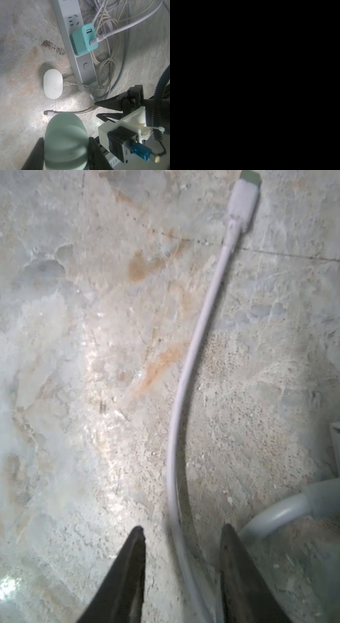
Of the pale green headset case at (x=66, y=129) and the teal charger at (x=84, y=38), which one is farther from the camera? the teal charger
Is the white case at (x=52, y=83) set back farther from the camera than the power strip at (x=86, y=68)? no
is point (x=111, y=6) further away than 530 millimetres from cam no
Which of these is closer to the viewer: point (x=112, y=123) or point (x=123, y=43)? point (x=112, y=123)
